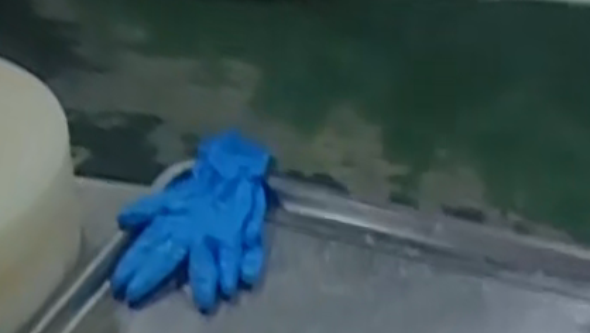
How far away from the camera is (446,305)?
0.913 meters

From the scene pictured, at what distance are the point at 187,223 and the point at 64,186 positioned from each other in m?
0.131

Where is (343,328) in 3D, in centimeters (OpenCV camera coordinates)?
(4.4, 14.5, 87.5)

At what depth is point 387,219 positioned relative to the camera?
973 millimetres

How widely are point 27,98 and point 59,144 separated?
0.175 feet

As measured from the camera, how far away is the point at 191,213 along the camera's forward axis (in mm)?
970

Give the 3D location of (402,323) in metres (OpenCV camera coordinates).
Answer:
(0.097, 0.142, 0.888)

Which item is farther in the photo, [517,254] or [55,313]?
[517,254]

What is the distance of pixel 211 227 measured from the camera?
3.119ft

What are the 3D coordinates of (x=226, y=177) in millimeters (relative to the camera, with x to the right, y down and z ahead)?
(-71, 11, 1010)

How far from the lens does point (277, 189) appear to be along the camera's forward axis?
1.060m

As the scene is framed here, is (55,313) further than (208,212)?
No

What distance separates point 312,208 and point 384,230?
9.3 cm

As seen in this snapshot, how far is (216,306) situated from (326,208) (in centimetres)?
20.9

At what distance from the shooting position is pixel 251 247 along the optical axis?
940mm

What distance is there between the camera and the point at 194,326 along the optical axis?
2.766 ft

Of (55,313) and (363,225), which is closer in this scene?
(55,313)

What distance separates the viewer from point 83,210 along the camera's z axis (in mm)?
985

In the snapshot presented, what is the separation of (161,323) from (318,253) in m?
0.200

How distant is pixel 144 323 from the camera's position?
2.782ft

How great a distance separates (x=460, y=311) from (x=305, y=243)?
180 mm
